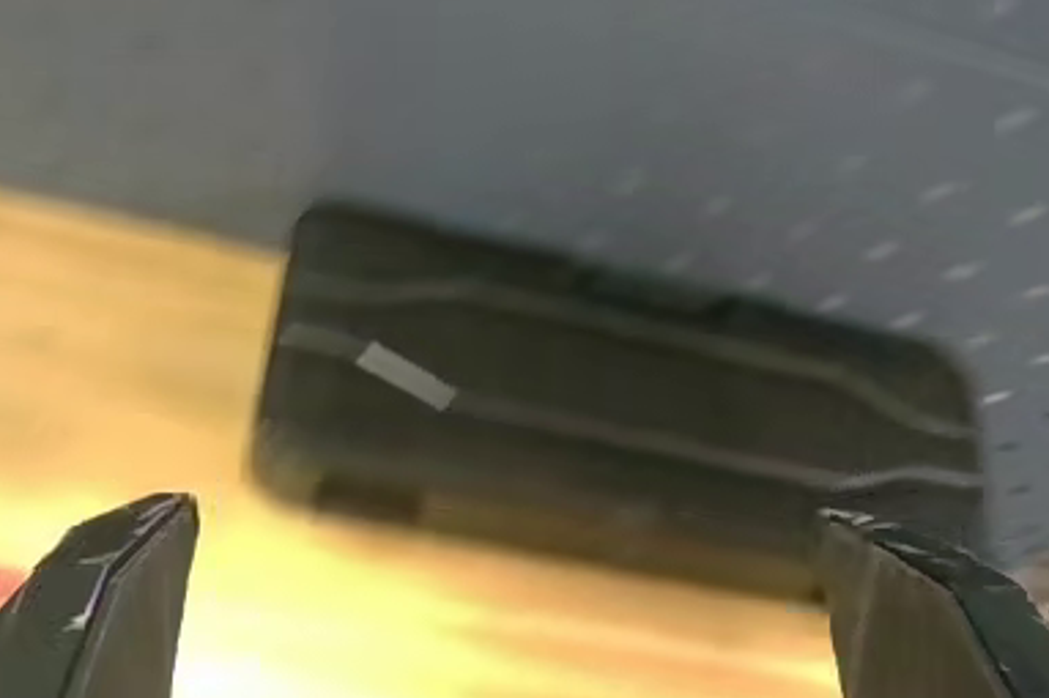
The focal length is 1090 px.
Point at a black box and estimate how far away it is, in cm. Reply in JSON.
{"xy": [614, 401], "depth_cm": 28.0}
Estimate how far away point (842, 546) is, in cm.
12.2
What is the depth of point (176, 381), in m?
0.29
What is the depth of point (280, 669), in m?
0.26
